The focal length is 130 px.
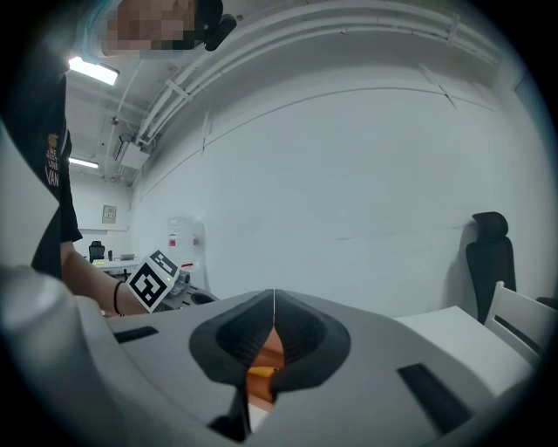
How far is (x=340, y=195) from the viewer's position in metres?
0.694

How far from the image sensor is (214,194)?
1.083 metres

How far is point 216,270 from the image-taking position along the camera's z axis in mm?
1015

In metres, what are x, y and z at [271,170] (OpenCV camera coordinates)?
(-0.042, -0.365, 0.874)

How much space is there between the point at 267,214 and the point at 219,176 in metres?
0.610

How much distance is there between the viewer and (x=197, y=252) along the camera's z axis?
1.061 meters

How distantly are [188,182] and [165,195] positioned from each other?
0.684 metres

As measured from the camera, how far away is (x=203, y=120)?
4.434ft

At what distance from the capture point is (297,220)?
780 millimetres

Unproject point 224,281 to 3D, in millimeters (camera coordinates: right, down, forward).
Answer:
(-430, 471, 974)

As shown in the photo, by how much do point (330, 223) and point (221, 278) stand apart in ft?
3.040

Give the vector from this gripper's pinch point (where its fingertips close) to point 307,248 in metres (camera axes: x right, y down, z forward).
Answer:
(0.180, 0.092, 0.639)

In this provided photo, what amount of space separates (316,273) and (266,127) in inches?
44.36

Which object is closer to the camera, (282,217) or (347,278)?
(347,278)

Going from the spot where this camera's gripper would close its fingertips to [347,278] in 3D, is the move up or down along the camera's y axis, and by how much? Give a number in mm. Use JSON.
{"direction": "down", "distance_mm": 253}

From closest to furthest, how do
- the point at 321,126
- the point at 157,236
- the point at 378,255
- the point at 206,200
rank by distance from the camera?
the point at 378,255, the point at 321,126, the point at 206,200, the point at 157,236

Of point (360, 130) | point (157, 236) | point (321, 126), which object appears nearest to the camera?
point (360, 130)

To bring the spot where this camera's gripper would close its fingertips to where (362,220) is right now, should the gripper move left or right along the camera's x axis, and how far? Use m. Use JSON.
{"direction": "right", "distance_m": 0.465}

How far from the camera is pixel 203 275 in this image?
105.3 cm

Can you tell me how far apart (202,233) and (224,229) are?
11.37 inches

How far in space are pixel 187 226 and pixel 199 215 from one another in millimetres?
179

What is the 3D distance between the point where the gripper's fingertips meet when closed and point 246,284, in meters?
0.901

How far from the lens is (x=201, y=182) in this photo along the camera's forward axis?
1.174m

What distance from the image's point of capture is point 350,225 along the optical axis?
0.662 meters

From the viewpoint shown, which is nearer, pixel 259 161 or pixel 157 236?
pixel 259 161

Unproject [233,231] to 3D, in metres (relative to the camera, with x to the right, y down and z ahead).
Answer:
(-0.336, 0.064, 0.965)

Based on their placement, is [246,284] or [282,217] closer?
[282,217]
